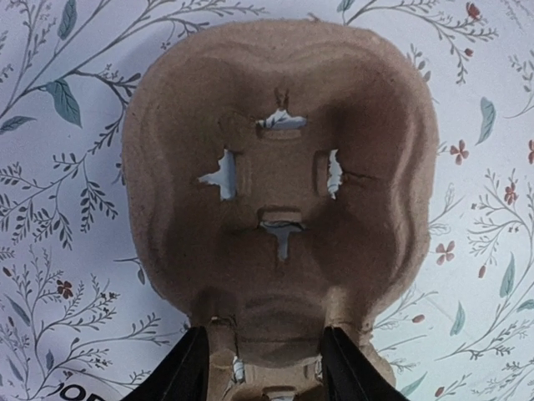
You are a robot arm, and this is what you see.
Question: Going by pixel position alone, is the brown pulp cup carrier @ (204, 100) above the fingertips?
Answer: yes

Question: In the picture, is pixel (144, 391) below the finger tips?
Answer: yes

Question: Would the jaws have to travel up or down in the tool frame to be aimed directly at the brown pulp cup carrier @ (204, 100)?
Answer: up

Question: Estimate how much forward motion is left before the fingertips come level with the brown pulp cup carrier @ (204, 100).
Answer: roughly 41 mm

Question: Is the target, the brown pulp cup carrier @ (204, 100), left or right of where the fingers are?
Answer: left

